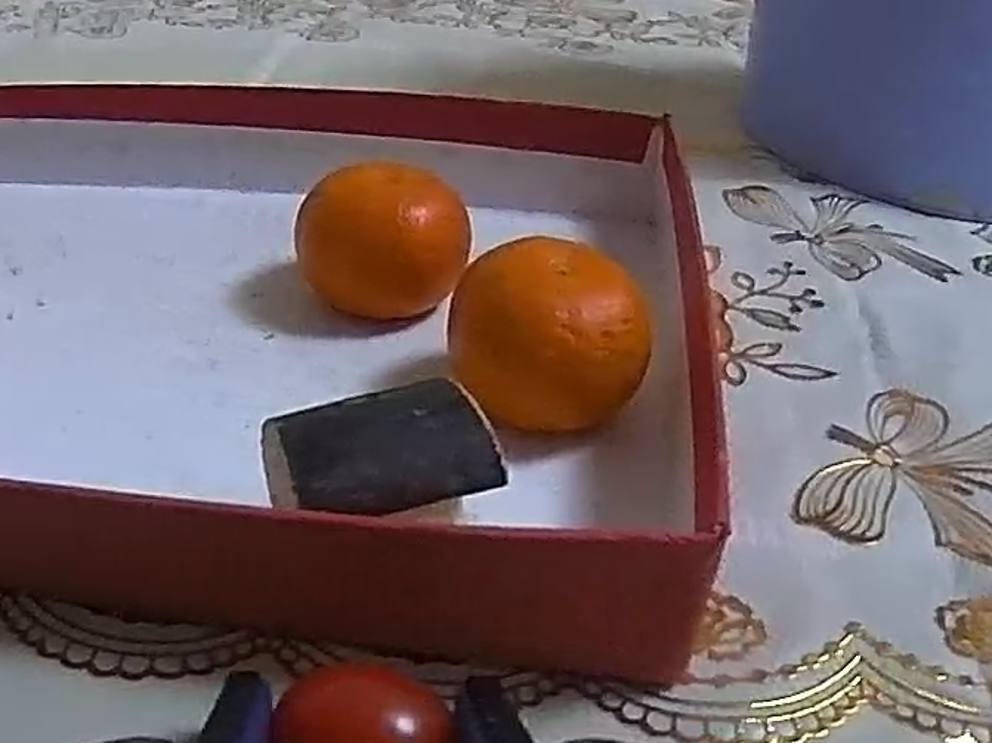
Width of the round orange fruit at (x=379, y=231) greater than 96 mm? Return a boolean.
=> False
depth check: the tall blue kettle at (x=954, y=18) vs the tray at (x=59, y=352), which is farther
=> tall blue kettle
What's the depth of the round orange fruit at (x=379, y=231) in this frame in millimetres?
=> 257
